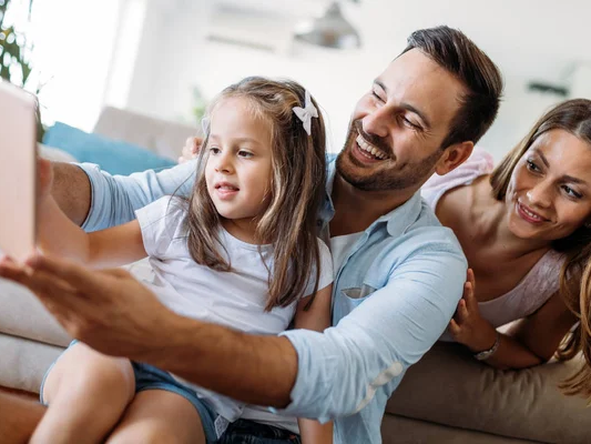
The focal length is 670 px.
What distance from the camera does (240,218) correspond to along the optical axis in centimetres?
127

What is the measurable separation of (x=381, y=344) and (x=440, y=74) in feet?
2.07

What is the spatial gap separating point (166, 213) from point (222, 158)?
15 centimetres

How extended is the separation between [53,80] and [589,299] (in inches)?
170

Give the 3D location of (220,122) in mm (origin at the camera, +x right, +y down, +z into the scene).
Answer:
(-140, -185, 1255)

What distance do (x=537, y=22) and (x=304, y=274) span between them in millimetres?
4903

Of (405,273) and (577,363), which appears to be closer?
(405,273)

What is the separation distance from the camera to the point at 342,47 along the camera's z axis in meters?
4.67

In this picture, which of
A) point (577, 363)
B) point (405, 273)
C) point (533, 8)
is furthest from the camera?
point (533, 8)

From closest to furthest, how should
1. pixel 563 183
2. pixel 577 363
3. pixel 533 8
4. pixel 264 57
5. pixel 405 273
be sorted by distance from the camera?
1. pixel 405 273
2. pixel 563 183
3. pixel 577 363
4. pixel 533 8
5. pixel 264 57

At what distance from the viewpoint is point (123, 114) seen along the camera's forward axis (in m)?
2.80

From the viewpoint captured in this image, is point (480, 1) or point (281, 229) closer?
point (281, 229)

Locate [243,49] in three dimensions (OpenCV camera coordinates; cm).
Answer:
(-50, -167, 652)

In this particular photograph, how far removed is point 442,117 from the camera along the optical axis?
4.52 feet

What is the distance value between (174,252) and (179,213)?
0.26 ft

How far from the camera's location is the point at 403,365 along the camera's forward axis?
1.03 metres

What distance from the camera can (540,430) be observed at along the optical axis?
1.67 m

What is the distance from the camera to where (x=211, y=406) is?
3.69 feet

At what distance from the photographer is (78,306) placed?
65 centimetres

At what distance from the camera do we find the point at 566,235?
162 centimetres

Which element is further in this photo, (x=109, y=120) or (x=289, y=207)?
(x=109, y=120)

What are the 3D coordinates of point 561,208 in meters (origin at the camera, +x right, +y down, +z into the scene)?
(0.60, -0.03, 1.50)

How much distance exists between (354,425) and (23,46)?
2.90 meters
